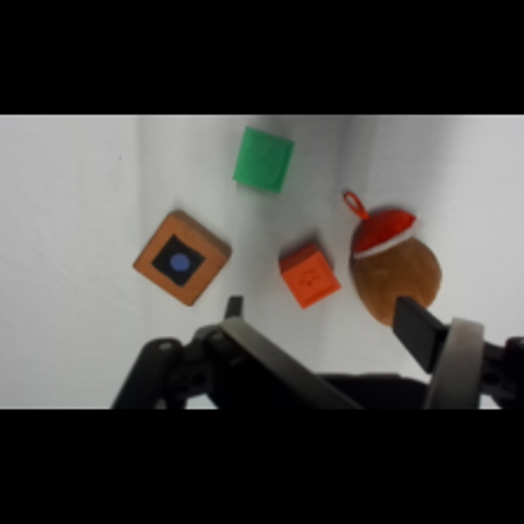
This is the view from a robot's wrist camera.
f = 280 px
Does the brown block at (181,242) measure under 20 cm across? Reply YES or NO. YES
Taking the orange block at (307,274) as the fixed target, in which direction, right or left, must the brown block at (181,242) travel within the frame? right
